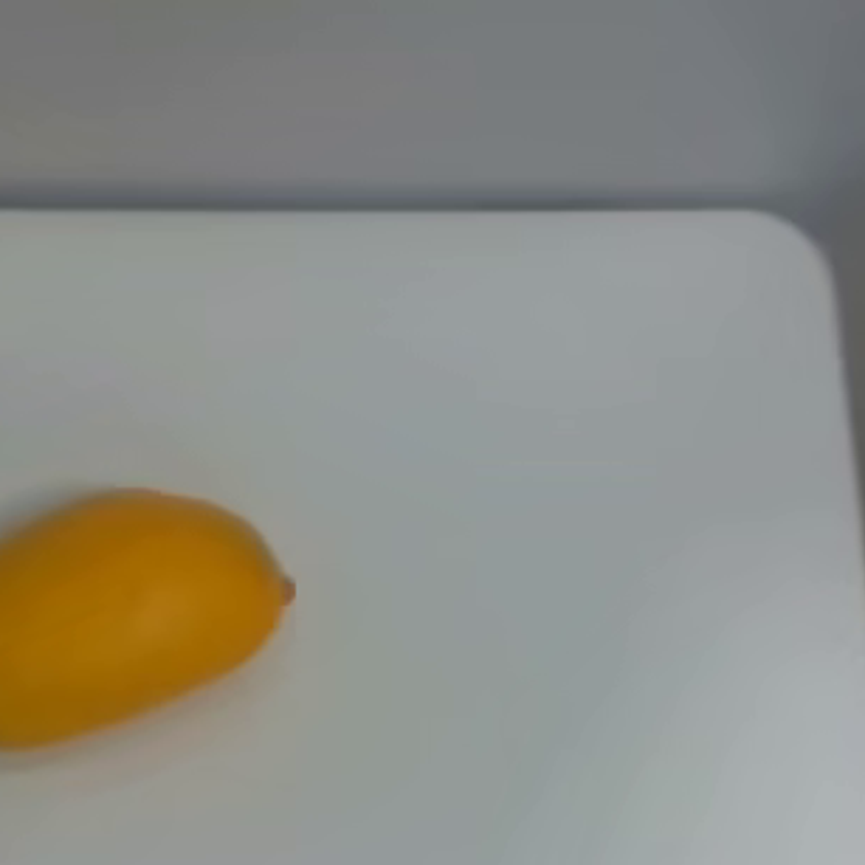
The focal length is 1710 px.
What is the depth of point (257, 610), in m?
0.500
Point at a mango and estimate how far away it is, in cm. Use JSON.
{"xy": [71, 610], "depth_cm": 47.8}
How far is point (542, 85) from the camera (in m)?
0.522
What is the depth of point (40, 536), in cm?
48.9
